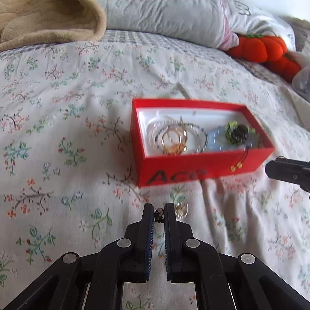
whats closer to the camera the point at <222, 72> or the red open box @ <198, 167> the red open box @ <198, 167>
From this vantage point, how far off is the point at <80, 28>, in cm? 39.1 cm
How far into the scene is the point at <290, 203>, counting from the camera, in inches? 8.2 in
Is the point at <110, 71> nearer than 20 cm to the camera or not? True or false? false
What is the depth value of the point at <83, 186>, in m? 0.177 m
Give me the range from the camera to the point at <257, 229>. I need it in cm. 17.4 cm
